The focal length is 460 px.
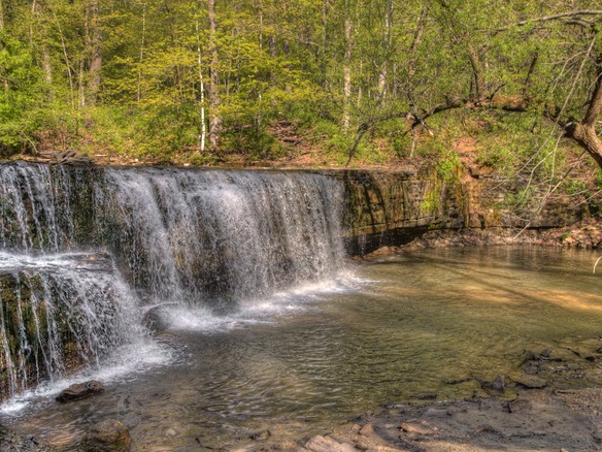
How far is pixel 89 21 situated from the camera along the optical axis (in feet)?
61.4

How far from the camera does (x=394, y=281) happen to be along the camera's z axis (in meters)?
10.3

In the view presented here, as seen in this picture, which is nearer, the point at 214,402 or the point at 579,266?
the point at 214,402

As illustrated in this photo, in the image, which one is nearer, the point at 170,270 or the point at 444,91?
the point at 170,270

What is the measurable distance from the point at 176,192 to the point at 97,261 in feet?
8.29

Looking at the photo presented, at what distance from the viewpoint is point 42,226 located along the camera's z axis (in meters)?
7.63

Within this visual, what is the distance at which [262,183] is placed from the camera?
1052 centimetres

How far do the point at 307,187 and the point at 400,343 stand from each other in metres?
5.74

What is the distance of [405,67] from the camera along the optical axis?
10818mm

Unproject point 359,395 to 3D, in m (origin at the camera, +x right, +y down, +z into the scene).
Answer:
(0.64, 1.86, 4.99)

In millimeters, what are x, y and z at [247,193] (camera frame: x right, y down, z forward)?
(-1162, -716, 10124)

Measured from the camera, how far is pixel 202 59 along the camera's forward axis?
49.9ft

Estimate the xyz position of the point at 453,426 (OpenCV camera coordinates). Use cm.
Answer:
(135, 178, 402)

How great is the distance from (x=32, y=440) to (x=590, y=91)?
407 inches

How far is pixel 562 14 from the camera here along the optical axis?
6.66 m

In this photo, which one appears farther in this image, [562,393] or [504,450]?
[562,393]

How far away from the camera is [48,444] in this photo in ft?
13.5

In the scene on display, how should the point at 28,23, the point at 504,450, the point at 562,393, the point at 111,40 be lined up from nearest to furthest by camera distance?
the point at 504,450
the point at 562,393
the point at 28,23
the point at 111,40

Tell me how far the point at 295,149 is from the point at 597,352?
1330cm

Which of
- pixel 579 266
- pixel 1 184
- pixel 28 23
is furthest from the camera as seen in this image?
pixel 28 23

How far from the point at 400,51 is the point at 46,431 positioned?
10.2m

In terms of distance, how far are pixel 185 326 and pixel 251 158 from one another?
9909 millimetres

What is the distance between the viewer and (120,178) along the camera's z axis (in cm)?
849
